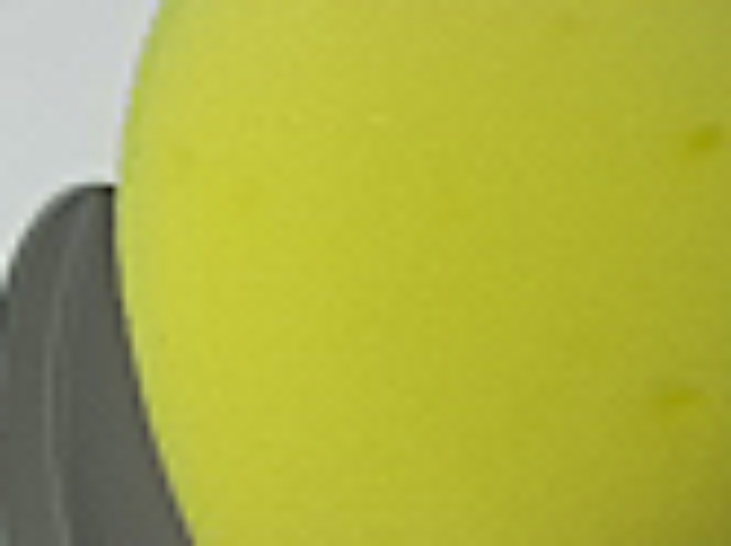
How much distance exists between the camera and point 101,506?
1.386 ft

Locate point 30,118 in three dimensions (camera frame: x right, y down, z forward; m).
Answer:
(-0.140, -0.064, 0.351)

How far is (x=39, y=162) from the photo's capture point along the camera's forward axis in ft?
1.149

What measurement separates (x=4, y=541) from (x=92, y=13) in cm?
24.7

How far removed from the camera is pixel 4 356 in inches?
15.08

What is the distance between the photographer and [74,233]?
375mm

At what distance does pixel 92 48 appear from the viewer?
324mm

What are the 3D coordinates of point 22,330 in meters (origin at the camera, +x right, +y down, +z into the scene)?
(-0.161, 0.028, 0.386)

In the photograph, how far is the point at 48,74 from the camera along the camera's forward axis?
13.44 inches

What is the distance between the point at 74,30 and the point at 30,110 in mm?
43

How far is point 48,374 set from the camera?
15.94 inches

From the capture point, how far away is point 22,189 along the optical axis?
359mm

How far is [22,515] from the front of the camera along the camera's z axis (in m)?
0.395

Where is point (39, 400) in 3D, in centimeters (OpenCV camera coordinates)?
(-16.1, 6.5, 40.4)
